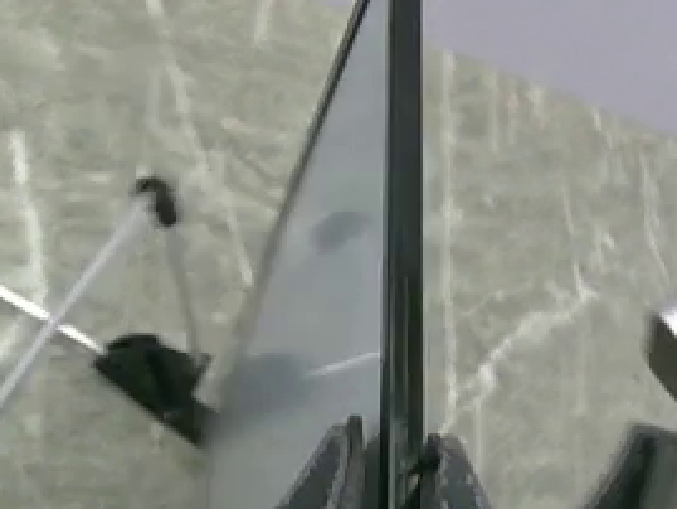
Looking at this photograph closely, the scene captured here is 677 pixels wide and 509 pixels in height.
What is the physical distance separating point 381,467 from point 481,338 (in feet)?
1.596

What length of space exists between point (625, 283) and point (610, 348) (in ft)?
0.236

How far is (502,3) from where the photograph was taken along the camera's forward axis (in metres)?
0.720

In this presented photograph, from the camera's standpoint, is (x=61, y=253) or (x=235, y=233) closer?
(x=61, y=253)

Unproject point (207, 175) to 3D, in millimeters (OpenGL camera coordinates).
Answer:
(-69, 42, -552)

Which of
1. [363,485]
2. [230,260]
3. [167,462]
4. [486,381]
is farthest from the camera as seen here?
[486,381]

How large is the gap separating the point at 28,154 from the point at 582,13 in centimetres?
43.2

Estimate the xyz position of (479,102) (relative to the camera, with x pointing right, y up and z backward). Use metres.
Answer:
(0.106, 0.112, -0.735)

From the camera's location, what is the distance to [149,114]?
0.551 meters

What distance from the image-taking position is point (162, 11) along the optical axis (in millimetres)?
600

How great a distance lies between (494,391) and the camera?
0.586m

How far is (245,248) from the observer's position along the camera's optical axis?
53.8 centimetres

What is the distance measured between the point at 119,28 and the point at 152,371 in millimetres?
223

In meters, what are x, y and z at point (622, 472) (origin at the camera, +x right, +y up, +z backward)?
(0.066, -0.050, -0.219)

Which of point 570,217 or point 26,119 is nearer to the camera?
point 26,119

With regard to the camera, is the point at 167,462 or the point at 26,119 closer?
the point at 167,462

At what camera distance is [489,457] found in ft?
1.822

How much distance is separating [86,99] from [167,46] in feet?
0.237

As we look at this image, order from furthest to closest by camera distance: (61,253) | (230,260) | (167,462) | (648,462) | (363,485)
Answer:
(230,260)
(61,253)
(167,462)
(648,462)
(363,485)

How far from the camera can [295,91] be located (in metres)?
0.629

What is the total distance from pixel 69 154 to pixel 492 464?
28.1 centimetres

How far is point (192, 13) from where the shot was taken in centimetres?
61.3

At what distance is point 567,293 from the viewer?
0.678 meters
